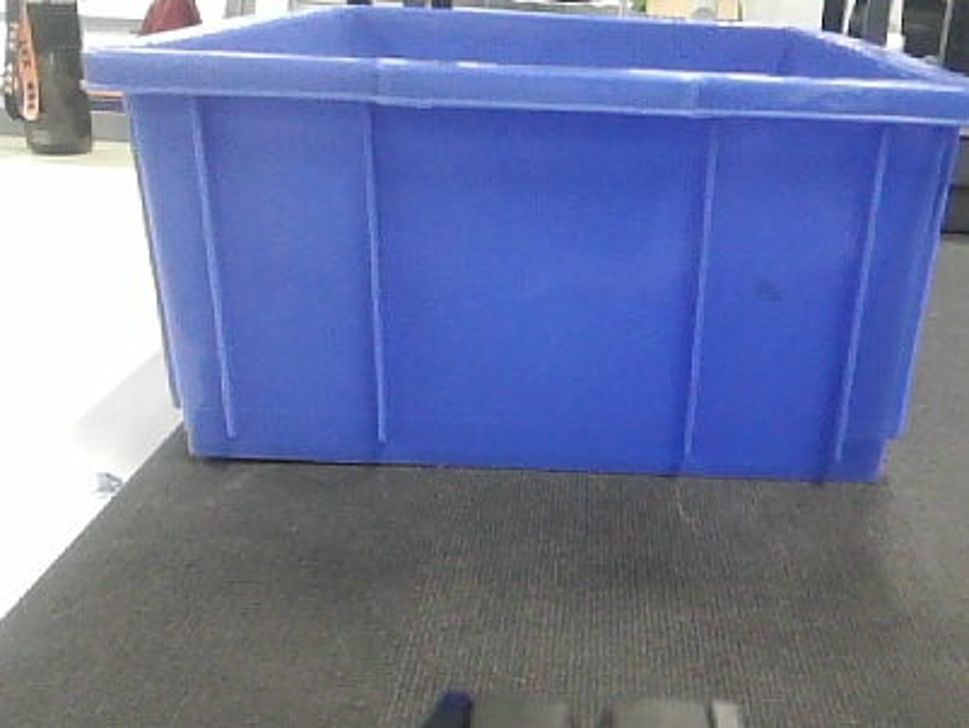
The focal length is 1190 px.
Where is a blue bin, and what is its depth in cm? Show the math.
Position in the image: (543, 242)
Endpoints: (146, 227), (934, 255)
Apparent span = sqrt((934 - 146)^2 + (255 - 227)^2) = 788 px
Physical span: about 32.1 cm
Depth = focal length * physical span / apparent span = 1190 * 32.1 / 788 = 48.5 cm
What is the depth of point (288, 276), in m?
0.488
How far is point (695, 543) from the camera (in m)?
0.469
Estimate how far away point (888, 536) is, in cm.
48.4
